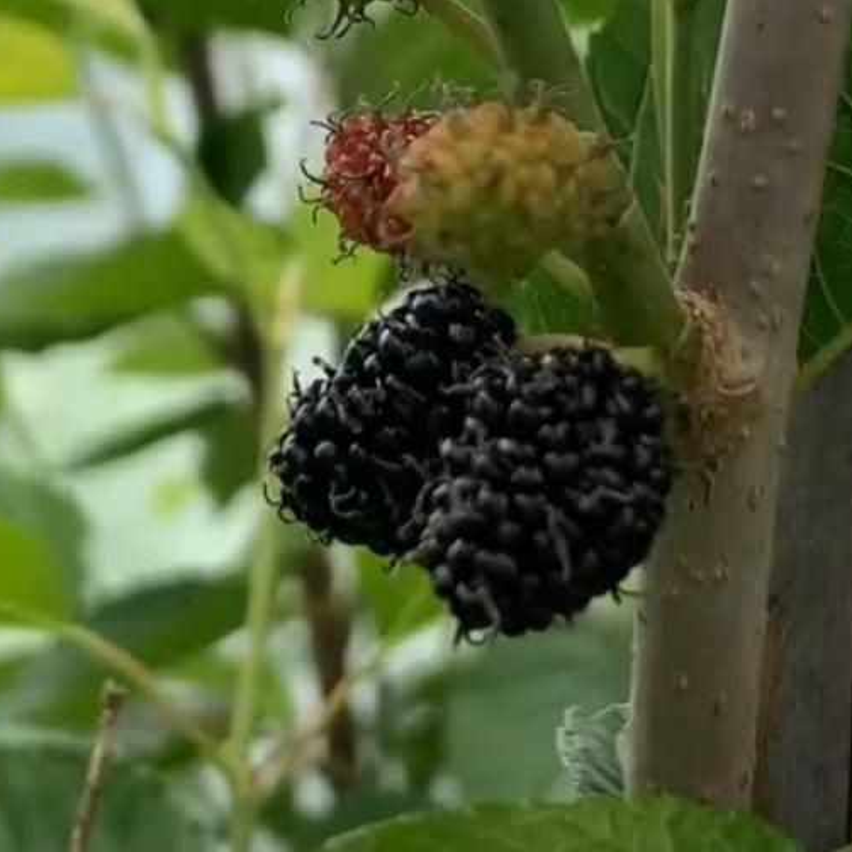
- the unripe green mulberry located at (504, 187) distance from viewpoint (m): 0.239
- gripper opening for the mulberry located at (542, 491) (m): 0.016
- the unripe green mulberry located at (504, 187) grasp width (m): 0.012
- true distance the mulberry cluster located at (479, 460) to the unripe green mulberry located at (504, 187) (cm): 2.2
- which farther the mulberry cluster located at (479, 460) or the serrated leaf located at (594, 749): serrated leaf
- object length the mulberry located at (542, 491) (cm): 2.3
